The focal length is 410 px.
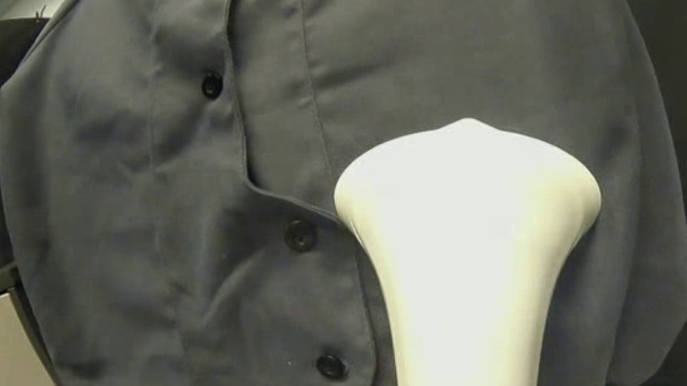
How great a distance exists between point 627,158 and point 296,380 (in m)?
0.22

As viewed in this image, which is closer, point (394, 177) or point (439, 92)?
point (394, 177)

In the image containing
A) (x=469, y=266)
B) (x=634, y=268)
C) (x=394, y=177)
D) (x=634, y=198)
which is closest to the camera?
(x=469, y=266)

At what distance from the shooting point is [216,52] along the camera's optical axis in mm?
213

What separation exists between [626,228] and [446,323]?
4.99 inches

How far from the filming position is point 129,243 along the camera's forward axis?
0.792 feet

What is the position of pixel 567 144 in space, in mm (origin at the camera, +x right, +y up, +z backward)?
(100, 31, -172)

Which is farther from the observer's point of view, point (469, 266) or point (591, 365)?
point (591, 365)

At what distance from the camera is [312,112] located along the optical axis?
0.21m

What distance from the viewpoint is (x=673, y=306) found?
0.20 m

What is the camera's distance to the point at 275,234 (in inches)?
7.98

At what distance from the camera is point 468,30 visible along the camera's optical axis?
18.7 centimetres

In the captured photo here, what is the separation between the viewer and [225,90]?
214mm

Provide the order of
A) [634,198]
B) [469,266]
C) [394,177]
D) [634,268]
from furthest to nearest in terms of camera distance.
[634,268]
[634,198]
[394,177]
[469,266]

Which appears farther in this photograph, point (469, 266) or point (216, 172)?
point (216, 172)

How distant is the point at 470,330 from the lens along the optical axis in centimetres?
11.0

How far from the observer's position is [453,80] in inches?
7.49

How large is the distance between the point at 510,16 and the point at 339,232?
149 mm

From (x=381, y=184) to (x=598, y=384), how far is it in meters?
0.17

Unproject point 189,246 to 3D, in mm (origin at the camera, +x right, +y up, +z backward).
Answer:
(-89, -29, -225)

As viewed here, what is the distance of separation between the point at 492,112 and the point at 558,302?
0.11 m

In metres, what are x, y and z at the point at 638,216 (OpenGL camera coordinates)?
(0.164, -0.006, -0.189)
